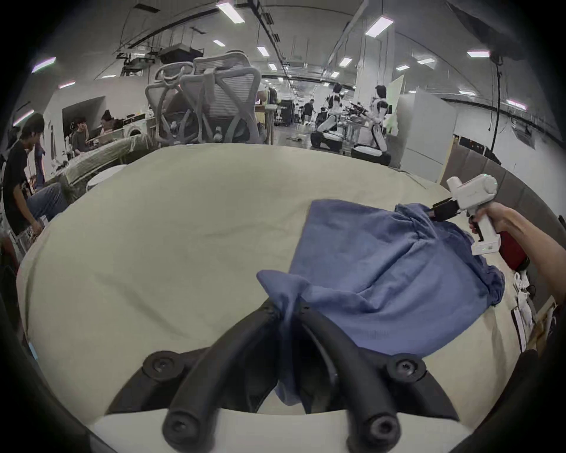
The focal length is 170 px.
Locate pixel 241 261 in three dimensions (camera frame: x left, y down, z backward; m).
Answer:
(0.057, 0.046, -0.219)

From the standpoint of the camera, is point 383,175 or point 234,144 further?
point 234,144

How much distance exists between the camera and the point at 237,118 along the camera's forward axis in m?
0.886

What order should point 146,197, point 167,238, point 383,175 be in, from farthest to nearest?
1. point 383,175
2. point 146,197
3. point 167,238

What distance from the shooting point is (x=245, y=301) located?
173 millimetres

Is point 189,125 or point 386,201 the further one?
point 189,125

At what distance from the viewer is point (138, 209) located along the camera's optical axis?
0.291 m

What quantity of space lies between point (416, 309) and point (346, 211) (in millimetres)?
224

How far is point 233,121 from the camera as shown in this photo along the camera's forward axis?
2.934 feet

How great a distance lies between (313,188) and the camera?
428mm

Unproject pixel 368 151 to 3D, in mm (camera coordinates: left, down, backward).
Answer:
(-1437, -1285, -2424)

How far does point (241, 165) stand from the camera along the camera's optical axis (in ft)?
1.762

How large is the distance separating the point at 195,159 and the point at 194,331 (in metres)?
0.654

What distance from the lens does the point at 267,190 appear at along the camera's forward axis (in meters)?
0.397

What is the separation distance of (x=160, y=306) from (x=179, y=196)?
278mm

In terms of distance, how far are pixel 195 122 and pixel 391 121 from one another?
3.461 metres

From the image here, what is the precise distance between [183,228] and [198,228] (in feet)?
0.101

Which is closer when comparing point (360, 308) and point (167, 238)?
point (360, 308)

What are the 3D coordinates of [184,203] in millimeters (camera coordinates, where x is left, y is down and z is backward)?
(215, -50, -320)

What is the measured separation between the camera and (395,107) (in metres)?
2.329

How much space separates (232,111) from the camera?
2.758ft

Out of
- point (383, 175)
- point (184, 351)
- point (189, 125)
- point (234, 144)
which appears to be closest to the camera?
point (184, 351)

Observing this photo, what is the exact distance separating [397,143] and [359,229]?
3.472 m
